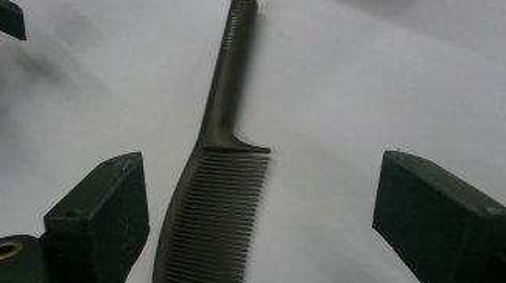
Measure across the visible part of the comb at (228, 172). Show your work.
True span ≈ 4.5 cm
Opposite edges: (186, 165), (264, 179)
Span in the image = √((264 - 186)² + (179 - 165)²) = 79 px
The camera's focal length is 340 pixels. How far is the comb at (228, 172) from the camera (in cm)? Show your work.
Distance = focal length × true span / span in the image = 340 × 4.5 / 79 = 19.4 cm
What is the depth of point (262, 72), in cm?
21.5
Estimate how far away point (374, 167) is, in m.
0.167
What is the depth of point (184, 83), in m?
0.234
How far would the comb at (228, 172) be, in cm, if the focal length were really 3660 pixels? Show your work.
Distance = focal length × true span / span in the image = 3660 × 4.5 / 79 = 208.5 cm
